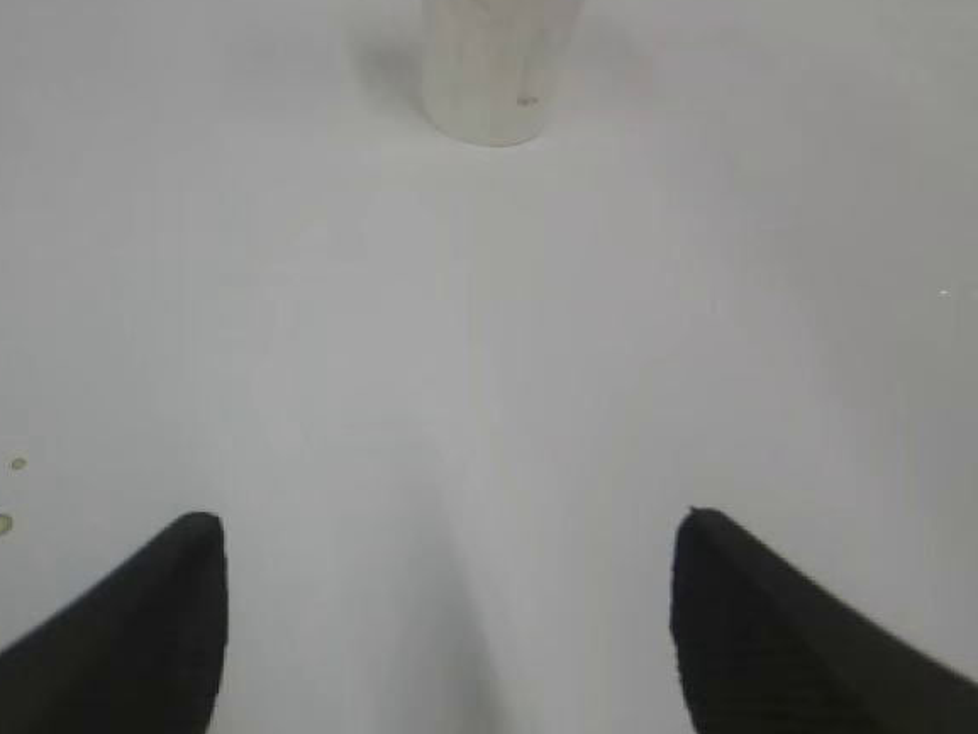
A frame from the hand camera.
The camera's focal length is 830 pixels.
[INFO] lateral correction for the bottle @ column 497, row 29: Right
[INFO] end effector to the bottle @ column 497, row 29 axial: 21.7cm
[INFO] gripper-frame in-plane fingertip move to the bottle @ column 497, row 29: Right by 1.8cm, then up by 7.4cm
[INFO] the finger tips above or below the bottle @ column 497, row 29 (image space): Below
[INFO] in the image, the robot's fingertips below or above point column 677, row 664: Above
